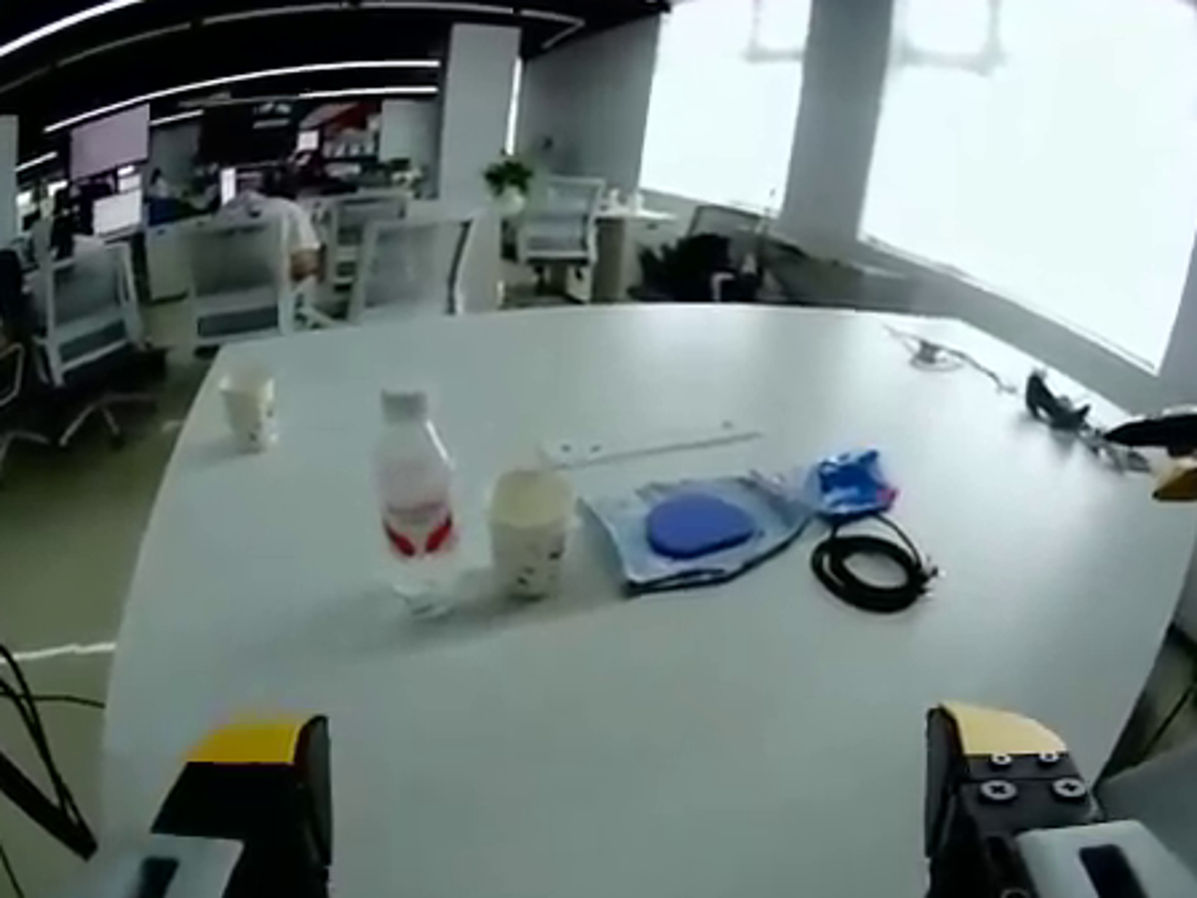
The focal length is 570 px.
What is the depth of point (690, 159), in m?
3.695
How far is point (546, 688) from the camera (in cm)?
36.0
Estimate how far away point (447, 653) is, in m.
0.375
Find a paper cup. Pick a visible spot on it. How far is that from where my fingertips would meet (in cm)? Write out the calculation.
Where the fingertips would meet: at (600, 697), depth ≈ 12.4 cm
Paper cup: at (530, 501), depth ≈ 43.5 cm
Ahead = object depth - fingertip depth = 43.5 - 12.4 = 31.1 cm
Right of the fingertips ≈ -6.0 cm
Down from the fingertips ≈ -3.4 cm
Straight-line distance = √(ahead² + right² + down²) = √(31.1² + (-6.0)² + (-3.4)²) = 31.9 cm
